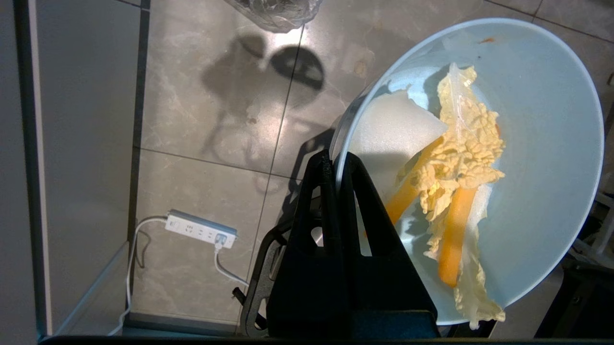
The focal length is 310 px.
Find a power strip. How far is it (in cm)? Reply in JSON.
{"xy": [184, 224], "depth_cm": 96.8}
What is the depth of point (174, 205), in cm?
97.3
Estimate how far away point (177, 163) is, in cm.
92.2
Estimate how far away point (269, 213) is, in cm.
101.5
